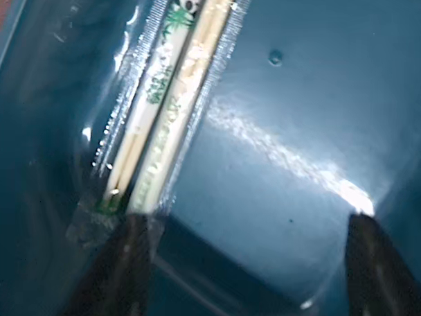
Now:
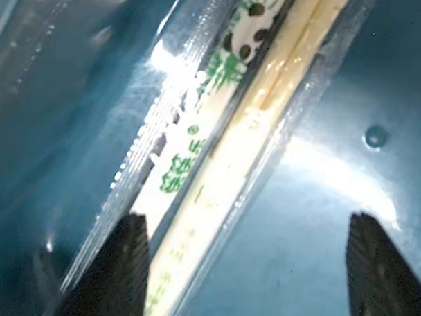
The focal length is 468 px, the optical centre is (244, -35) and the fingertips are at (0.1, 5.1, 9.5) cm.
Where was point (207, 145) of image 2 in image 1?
[173, 69]
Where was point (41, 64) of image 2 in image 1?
[70, 27]
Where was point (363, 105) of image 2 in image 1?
[265, 35]
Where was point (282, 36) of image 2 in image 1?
out of view
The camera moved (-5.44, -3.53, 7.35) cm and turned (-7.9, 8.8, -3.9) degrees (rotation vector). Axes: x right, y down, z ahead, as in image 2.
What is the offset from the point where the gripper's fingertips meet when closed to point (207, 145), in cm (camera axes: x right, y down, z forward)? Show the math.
In image 1: (173, 69)
Lens distortion: small
Corrected for the turn = (173, 69) rotated by (7.9, -8.8, 3.9) degrees = (94, -2)
Parallax in y = -2 - 145 = -147 px
Pixels from centre = -2 - (-35) = 33 px
Depth = (focal length * move down - pixels from centre * move ahead) / parallax = (468 * (-3.53) - 33 * 7.35) / (-147) = (-1652.04 - 242.55) / (-147) = -1894.59 / (-147) = 12.9 cm
Right of the camera: about -1.0 cm
Down from the camera: about 4.6 cm
Offset = (right, down, depth) - fingertips = (-1.0, 4.6, 12.9) - (0.1, 5.1, 9.5) = (-1.1, -0.5, 3.4) cm
Between the fingers? no
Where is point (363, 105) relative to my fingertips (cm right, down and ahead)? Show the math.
In image 1: (265, 35)
Lens distortion: small
Corrected for the turn = (265, 35) rotated by (7.9, -8.8, 3.9) degrees = (190, -31)
Parallax in x = 190 - 363 = -173 px
Pixels from centre = 190 - 244 = -54 px
Depth = (focal length * move right - pixels from centre * move ahead) / parallax = (468 * (-5.44) - (-54) * 7.35) / (-173) = (-2545.92 - (-396.9)) / (-173) = -2149.02 / (-173) = 12.4 cm
Right of the camera: about 3.2 cm
Down from the camera: about 3.5 cm
Offset = (right, down, depth) - fingertips = (3.2, 3.5, 12.4) - (0.1, 5.1, 9.5) = (3.1, -1.6, 2.9) cm
Between the fingers? no
